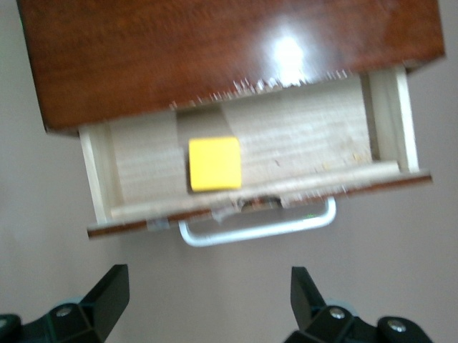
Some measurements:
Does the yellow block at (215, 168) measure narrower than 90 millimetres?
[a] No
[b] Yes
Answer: [b] Yes
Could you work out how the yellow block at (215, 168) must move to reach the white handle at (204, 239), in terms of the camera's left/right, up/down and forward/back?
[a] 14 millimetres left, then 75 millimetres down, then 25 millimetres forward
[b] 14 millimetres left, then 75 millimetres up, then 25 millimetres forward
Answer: [a] 14 millimetres left, then 75 millimetres down, then 25 millimetres forward
